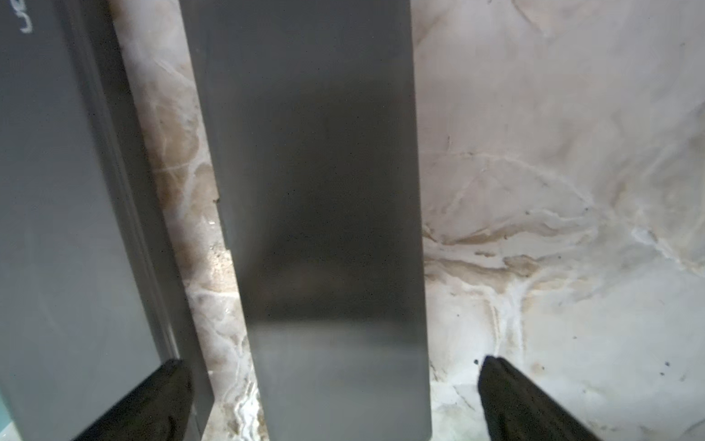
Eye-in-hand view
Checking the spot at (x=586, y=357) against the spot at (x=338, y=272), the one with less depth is the spot at (x=338, y=272).
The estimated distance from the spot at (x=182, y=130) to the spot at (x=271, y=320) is 7.8 cm.
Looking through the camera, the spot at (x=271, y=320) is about 11.5 cm away.
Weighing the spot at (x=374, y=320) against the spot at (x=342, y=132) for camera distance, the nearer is the spot at (x=342, y=132).
